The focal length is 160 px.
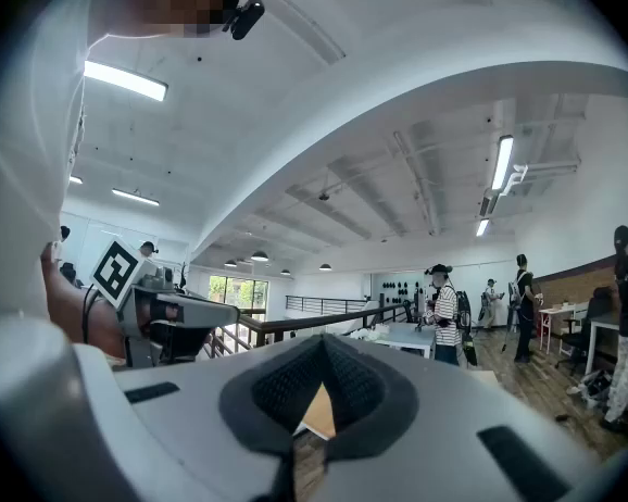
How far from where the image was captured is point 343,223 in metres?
5.44

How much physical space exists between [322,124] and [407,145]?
1.90 metres

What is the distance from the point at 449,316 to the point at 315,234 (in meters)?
5.41

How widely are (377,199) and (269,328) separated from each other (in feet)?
13.19

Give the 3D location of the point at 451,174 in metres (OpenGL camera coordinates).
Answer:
(2.710, 1.558, -2.476)

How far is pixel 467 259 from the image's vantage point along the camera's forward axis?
4288 millimetres

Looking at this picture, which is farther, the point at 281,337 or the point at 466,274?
the point at 466,274

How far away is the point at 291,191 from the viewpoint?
4.05m

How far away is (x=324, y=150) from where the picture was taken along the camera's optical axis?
1.01 meters

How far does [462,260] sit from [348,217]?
4.34 meters

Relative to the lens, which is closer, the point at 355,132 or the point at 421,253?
the point at 355,132

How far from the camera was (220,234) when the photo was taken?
2.80 meters

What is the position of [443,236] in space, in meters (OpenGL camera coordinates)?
(4.788, 0.577, -5.029)

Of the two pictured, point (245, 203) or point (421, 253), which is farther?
point (421, 253)

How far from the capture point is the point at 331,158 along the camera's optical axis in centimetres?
107.4

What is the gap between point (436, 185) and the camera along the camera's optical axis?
2918 mm

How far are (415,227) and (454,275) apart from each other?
2244 millimetres

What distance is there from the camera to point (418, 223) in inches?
194.03

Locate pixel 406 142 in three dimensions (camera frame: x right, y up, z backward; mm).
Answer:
(1389, 1663, -2015)

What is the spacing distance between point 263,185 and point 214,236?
2.14m

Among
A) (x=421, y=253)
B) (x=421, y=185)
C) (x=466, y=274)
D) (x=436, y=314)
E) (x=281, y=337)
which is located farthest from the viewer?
(x=421, y=253)

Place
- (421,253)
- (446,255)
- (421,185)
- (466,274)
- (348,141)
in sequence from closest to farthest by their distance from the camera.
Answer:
(348,141) → (421,185) → (466,274) → (446,255) → (421,253)

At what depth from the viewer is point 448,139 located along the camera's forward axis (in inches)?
70.66
